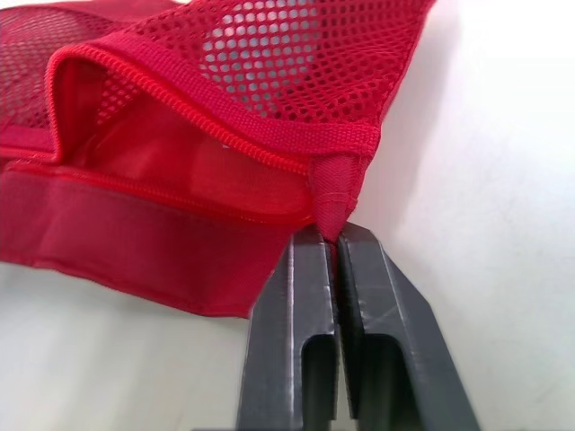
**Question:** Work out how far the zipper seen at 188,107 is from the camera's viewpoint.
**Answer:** ~3.8 in

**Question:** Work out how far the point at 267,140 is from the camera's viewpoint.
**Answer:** ~3.8 in

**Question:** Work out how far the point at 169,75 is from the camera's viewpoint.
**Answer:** ~3.7 in

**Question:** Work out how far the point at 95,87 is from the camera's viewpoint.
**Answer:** ~4.6 in

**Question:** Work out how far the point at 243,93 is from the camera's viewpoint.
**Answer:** ~4.3 in

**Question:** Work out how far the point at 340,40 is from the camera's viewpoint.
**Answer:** ~4.8 in

